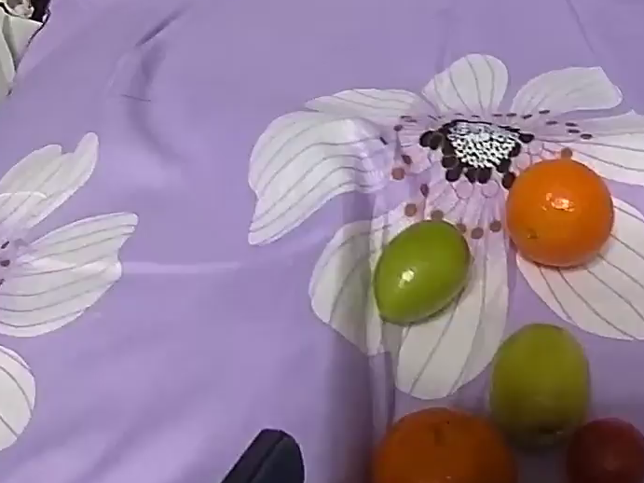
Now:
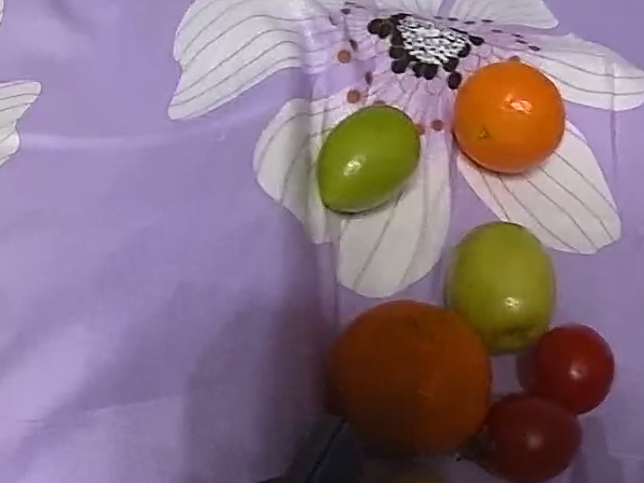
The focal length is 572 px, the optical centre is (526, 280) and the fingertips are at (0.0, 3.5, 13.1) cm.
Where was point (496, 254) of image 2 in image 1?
[526, 357]
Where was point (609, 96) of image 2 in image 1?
out of view
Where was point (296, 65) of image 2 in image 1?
[352, 188]
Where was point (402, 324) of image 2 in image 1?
[425, 430]
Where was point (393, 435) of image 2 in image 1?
out of view
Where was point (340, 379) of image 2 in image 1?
[375, 480]
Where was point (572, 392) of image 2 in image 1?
[606, 482]
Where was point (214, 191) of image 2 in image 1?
[283, 311]
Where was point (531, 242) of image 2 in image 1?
[571, 340]
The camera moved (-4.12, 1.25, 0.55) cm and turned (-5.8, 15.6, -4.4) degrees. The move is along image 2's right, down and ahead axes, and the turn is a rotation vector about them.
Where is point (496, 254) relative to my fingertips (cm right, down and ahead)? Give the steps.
In image 1: (526, 357)
Lens distortion: small
Corrected for the turn = (526, 357) rotated by (5.8, -15.6, 4.4) degrees = (363, 294)
Parallax in x = 363 - 496 = -133 px
Pixels from centre = 363 - 526 = -163 px
Depth = (focal length * move right - pixels from centre * move ahead) / parallax = (572 * (-4.12) - (-163) * 0.55) / (-133) = (-2356.64 - (-89.65)) / (-133) = -2266.99 / (-133) = 17.0 cm
Right of the camera = (x - centre x) * depth / focal length = (496 - 526) * 17.0 / 572 = -0.9 cm
Down from the camera = (y - centre y) * depth / focal length = (254 - 280) * 17.0 / 572 = -0.8 cm
From the fingertips = (right, down, depth) - fingertips = (-0.9, -0.8, 17.0) - (0.0, 3.5, 13.1) = (-0.9, -4.3, 3.9) cm
Between the fingers? no
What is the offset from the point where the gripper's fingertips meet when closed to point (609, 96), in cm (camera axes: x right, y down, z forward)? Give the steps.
In image 1: out of view, so can't triangulate
Estimated depth: about 27.1 cm
Right of the camera: about 4.1 cm
Down from the camera: about -9.1 cm
From the fingertips = (right, down, depth) - fingertips = (4.1, -9.1, 27.1) - (0.0, 3.5, 13.1) = (4.1, -12.6, 14.0) cm
Between the fingers? no
